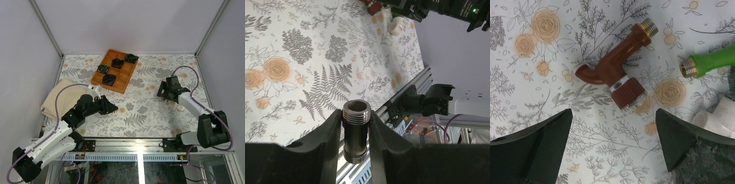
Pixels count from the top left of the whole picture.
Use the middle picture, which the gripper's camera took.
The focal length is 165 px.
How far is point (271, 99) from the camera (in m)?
0.25
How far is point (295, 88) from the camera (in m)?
0.28
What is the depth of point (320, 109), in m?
0.32
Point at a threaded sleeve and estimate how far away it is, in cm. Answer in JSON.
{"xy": [356, 136], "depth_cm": 12.3}
